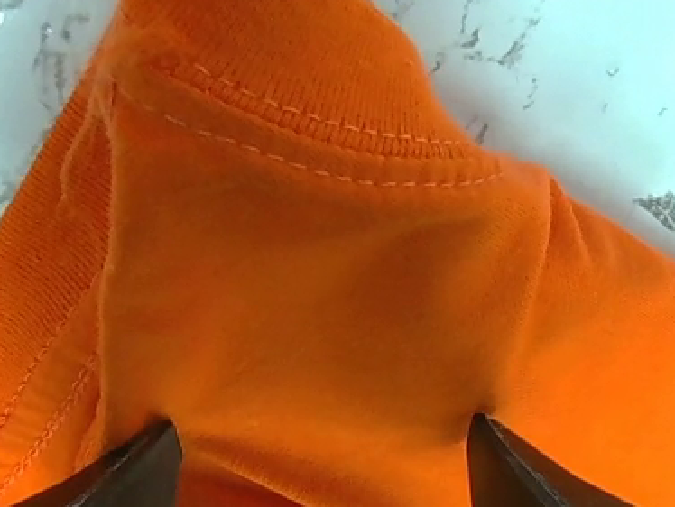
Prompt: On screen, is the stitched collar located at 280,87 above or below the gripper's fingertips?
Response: above

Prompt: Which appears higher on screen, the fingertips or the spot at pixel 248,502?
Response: the fingertips

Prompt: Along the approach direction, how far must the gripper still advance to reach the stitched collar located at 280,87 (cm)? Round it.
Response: about 2 centimeters

